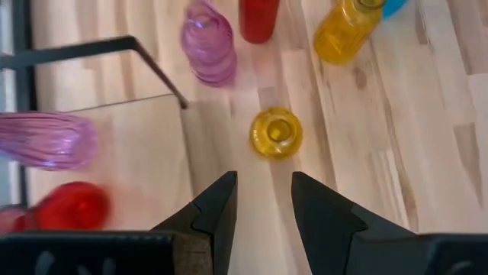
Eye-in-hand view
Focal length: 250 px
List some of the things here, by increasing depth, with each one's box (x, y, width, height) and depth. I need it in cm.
black metal frame: [0, 0, 188, 205]; 17.7 cm
purple glass bottle: [0, 112, 98, 58]; 24.4 cm
red bottle: [33, 182, 77, 48]; 25.0 cm
purple glass bottle: [181, 0, 56, 87]; 25.5 cm
yellow glass bottle: [250, 108, 53, 52]; 25.7 cm
wooden board: [28, 95, 165, 135]; 30.3 cm
yellow glass bottle: [314, 0, 72, 65]; 30.3 cm
red bottle: [239, 0, 41, 44]; 30.4 cm
wooden board: [83, 0, 405, 275]; 35.1 cm

